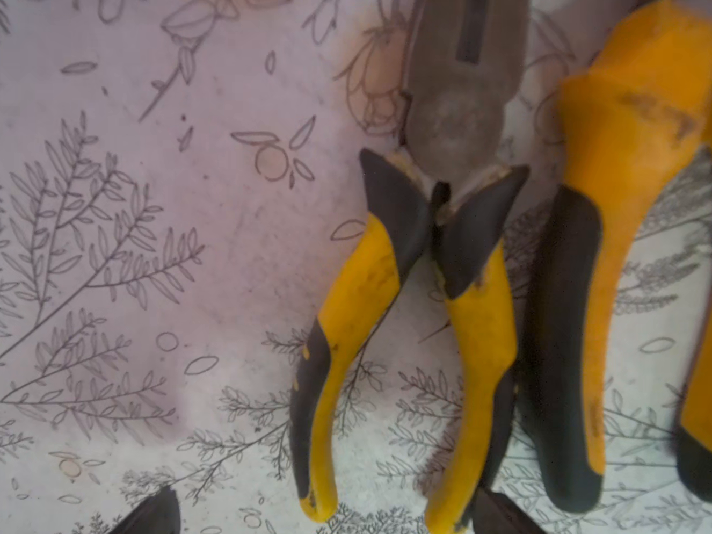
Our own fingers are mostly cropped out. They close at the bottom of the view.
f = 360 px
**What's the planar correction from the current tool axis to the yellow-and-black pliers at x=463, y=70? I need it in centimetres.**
2.5 to the right, 9.5 up

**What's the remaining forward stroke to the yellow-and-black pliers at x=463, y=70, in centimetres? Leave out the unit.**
1.4

